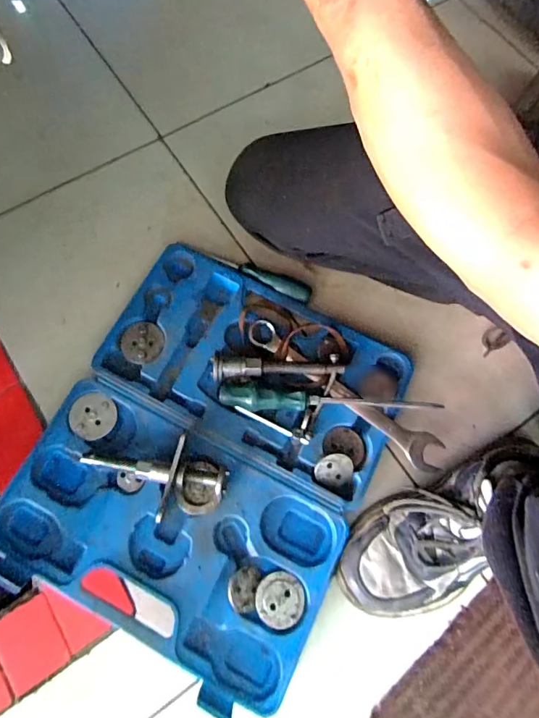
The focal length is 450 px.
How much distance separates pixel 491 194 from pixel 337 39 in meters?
0.14

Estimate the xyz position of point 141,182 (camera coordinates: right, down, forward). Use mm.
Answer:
(-181, -251, 595)

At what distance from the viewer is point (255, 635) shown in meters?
0.46

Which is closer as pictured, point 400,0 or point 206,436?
point 400,0

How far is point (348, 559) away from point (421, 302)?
0.33m

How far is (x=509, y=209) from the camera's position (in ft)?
0.80

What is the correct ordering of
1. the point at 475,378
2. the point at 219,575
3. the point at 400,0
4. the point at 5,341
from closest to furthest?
the point at 400,0, the point at 219,575, the point at 5,341, the point at 475,378

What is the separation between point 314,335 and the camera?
1.794ft

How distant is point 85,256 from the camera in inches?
22.37

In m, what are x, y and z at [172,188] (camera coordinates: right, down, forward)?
(-0.137, -0.242, 0.596)

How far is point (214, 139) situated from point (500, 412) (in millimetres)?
527

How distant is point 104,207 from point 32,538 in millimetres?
408

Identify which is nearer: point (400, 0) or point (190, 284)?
point (400, 0)

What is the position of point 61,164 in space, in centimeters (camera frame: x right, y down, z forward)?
(-29.6, -27.9, 59.1)

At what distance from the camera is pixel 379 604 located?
0.47m

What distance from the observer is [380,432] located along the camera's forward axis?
53.0 cm

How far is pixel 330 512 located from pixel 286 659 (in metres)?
0.14

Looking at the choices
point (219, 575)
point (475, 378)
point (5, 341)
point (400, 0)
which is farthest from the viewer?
point (475, 378)

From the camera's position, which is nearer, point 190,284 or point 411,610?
point 411,610

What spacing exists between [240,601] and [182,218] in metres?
0.46

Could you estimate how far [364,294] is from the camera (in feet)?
1.95

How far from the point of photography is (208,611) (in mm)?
473

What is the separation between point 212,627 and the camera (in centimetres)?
47.3
